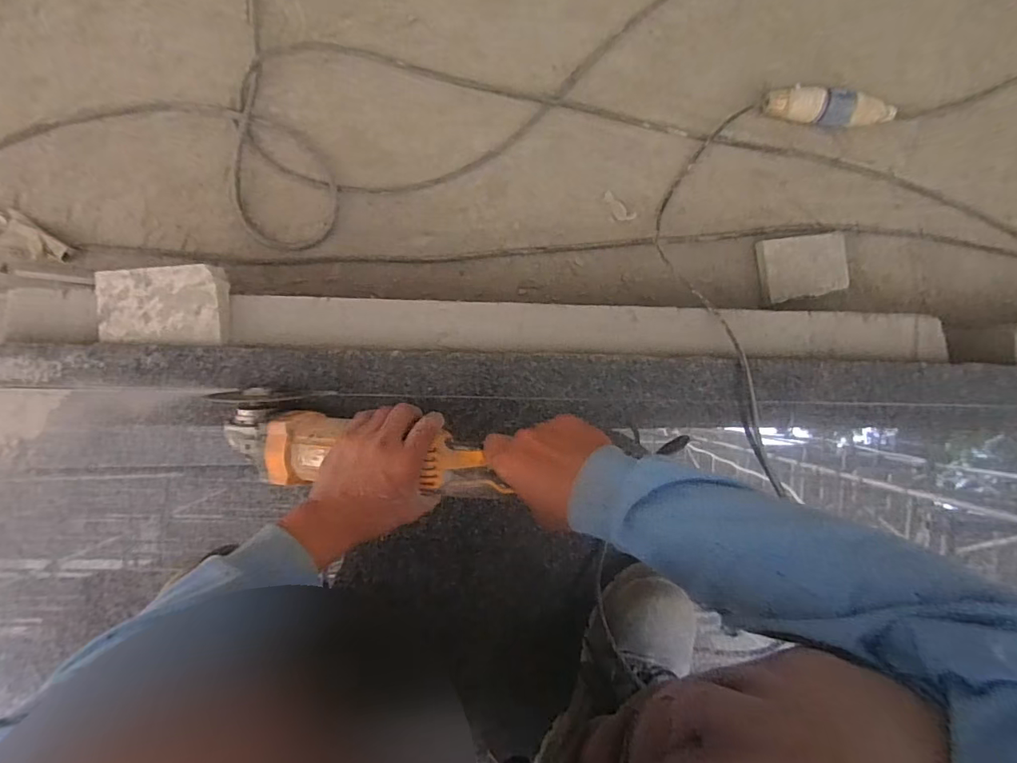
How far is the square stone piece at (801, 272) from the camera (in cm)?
75.5
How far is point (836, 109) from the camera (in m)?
0.727
